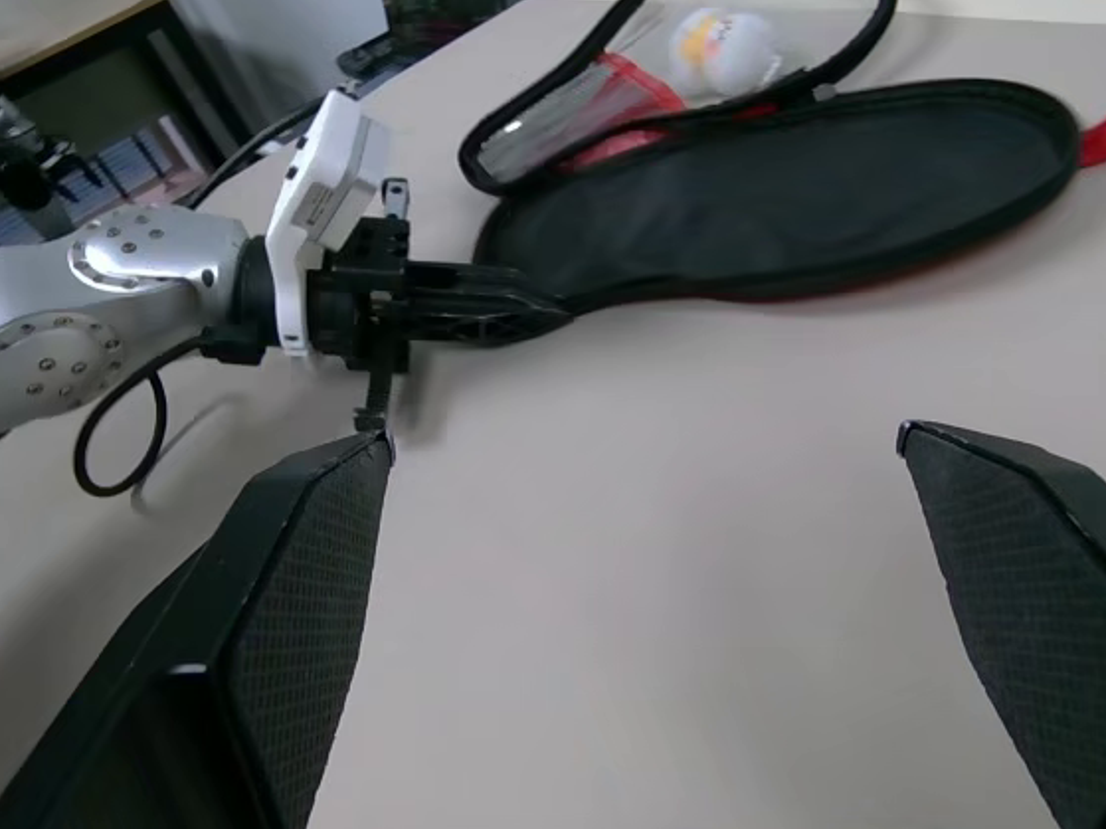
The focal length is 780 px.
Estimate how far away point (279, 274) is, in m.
0.318
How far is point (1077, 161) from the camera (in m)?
0.314
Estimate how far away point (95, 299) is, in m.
0.307
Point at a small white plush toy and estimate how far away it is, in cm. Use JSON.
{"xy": [725, 52], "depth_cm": 45.9}
